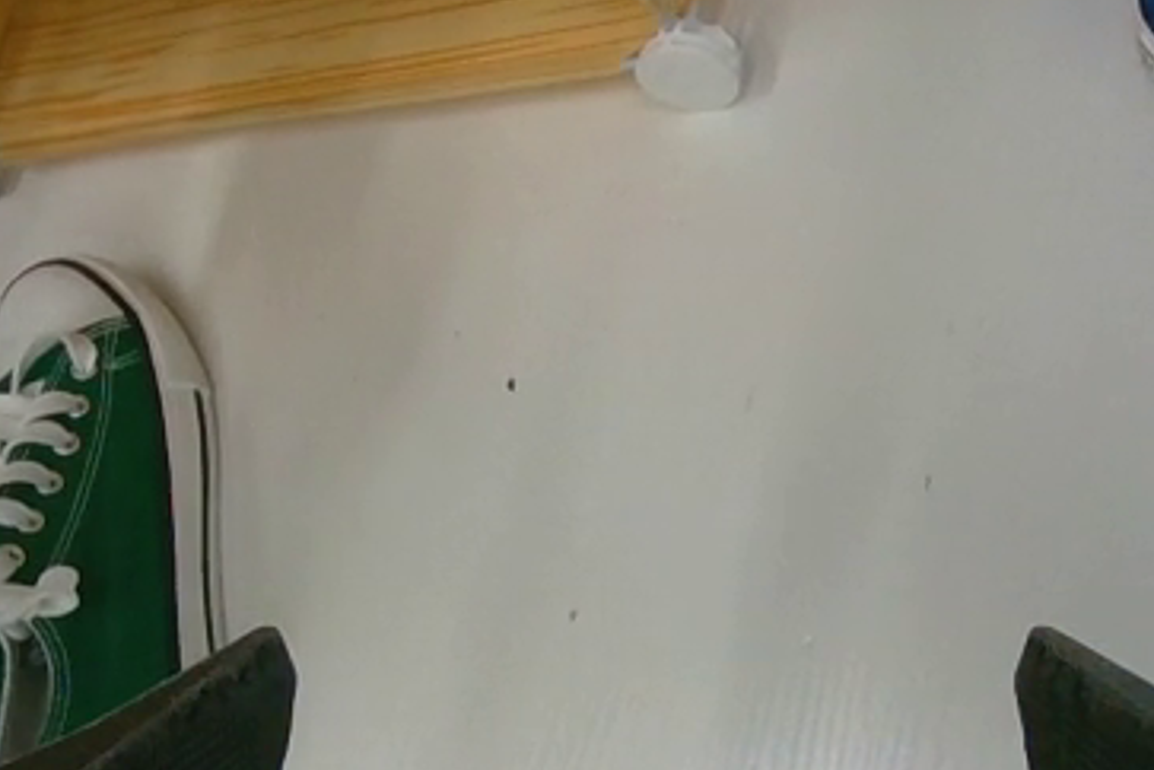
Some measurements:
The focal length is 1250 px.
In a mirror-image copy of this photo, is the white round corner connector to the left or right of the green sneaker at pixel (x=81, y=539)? left
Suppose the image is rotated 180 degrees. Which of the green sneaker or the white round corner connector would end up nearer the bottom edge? the white round corner connector
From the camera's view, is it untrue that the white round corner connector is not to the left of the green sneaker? no
